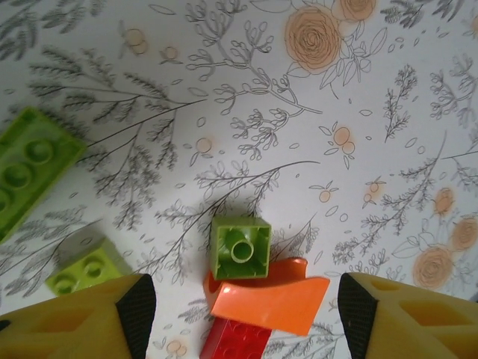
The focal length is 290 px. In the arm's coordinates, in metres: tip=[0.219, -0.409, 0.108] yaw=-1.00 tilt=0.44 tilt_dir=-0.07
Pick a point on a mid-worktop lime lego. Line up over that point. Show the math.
Mid-worktop lime lego: pixel (240, 247)
Going straight down, the gripper lands at: (209, 226)
Gap right in the picture ≈ 0.017 m
Gap up in the picture ≈ -0.014 m
Picture right, in the arm's axes = (cos(yaw), sin(yaw)) = (cos(-1.00), sin(-1.00)) = (0.540, -0.841)
Picture up, in the arm's axes = (-sin(yaw), cos(yaw)) = (0.841, 0.540)
Move = gap right · picture right + gap up · picture up = 0.017 · (0.540, -0.841) + (-0.014) · (0.841, 0.540) = (-0.003, -0.022) m
New position = tip + move = (0.219, -0.409) + (-0.003, -0.022) = (0.216, -0.431) m
Length of the move = √((-0.003)² + (-0.022)²) = 0.022 m
Lined up already (within 0.02 m)? 0.022 ≥ 0.02, so no
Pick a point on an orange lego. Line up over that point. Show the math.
Orange lego: pixel (272, 299)
Going straight down, the gripper lands at: (209, 226)
Gap right in the picture ≈ 0.032 m
Gap up in the picture ≈ -0.041 m
Picture right, in the arm's axes = (cos(yaw), sin(yaw)) = (cos(-1.00), sin(-1.00)) = (0.540, -0.841)
Picture up, in the arm's axes = (-sin(yaw), cos(yaw)) = (0.841, 0.540)
Move = gap right · picture right + gap up · picture up = 0.032 · (0.540, -0.841) + (-0.041) · (0.841, 0.540) = (-0.017, -0.049) m
New position = tip + move = (0.219, -0.409) + (-0.017, -0.049) = (0.202, -0.458) m
Length of the move = √((-0.017)² + (-0.049)²) = 0.052 m
Lined up already (within 0.02 m)? 0.052 ≥ 0.02, so no
